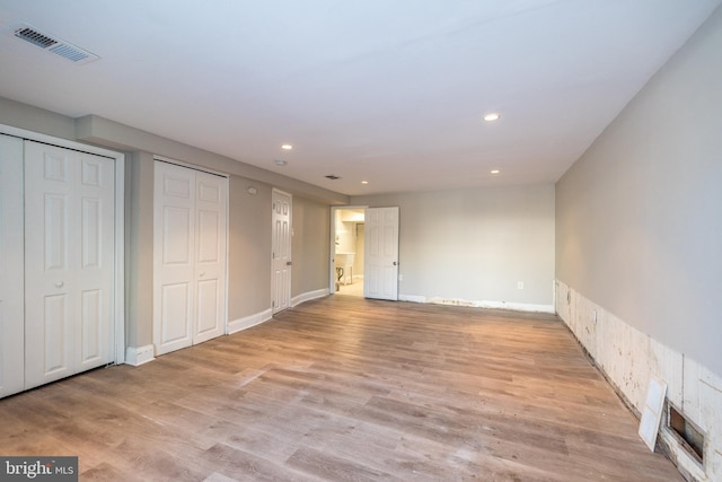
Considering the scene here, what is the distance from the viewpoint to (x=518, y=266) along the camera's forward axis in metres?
5.95

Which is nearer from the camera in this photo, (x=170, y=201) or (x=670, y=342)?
(x=670, y=342)

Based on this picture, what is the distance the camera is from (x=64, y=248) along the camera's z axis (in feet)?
9.41

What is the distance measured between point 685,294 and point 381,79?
7.21 ft

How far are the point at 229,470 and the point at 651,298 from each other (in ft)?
9.50

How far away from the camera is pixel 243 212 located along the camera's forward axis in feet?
15.0

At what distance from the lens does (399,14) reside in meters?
1.49

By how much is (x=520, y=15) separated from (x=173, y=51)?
1.89m

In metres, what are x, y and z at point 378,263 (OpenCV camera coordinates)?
(0.40, 0.52, 7.09)

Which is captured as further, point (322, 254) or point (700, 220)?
point (322, 254)

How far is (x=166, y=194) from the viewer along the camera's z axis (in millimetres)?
3543

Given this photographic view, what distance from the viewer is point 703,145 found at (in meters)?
1.60

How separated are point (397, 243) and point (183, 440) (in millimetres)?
5421

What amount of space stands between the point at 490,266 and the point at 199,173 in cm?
531

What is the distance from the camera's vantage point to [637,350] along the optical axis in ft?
7.57

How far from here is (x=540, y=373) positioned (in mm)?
3148

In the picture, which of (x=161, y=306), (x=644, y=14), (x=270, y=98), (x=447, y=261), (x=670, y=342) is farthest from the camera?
(x=447, y=261)

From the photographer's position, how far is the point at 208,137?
3301 millimetres

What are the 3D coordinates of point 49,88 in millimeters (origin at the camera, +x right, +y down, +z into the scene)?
(-2309, -1127, 2295)

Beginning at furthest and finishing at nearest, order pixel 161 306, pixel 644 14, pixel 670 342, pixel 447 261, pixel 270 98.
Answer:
pixel 447 261, pixel 161 306, pixel 270 98, pixel 670 342, pixel 644 14

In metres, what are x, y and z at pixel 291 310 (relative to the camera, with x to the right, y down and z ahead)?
(-1.30, 1.31, 5.81)

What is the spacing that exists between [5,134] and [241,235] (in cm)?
247

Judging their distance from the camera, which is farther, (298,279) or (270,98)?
(298,279)
